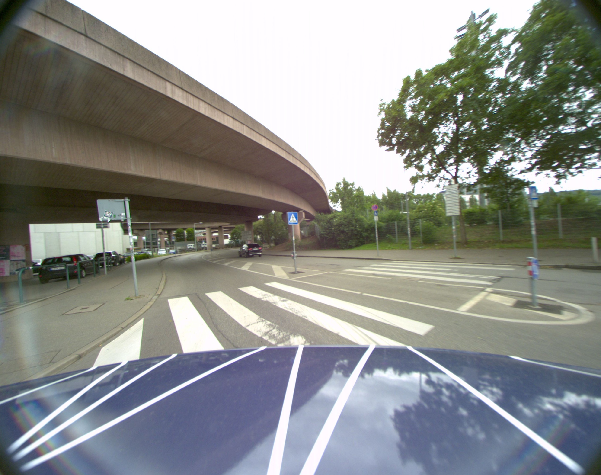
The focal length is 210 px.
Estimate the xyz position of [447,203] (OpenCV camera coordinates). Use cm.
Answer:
(785, -196, 1140)

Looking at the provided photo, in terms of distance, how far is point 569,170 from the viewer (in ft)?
39.3

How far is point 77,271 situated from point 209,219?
23.6m

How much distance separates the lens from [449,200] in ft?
37.2

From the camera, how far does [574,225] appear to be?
1376cm

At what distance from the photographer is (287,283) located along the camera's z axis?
8427 millimetres

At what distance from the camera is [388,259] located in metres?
14.5

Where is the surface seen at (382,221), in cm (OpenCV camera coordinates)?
(886, -203, 2313)

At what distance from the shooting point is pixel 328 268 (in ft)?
41.2

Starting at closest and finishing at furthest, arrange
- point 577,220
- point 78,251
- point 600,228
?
point 600,228 < point 577,220 < point 78,251

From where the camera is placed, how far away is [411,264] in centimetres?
1224

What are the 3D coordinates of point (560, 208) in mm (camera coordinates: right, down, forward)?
(18892, -2311, 15428)

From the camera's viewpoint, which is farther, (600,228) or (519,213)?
(519,213)

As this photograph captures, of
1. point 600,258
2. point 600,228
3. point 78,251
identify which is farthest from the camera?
point 78,251

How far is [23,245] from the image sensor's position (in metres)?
14.6

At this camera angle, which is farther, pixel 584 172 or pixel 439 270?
pixel 584 172

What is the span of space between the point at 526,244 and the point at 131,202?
31665mm

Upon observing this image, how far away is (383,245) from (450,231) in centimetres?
572

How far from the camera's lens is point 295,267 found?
13.2 m

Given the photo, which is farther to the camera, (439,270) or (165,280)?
(165,280)

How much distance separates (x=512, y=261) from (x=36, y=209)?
98.8 feet

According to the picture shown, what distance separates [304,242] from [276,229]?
70.5ft

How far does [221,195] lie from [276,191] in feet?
26.6
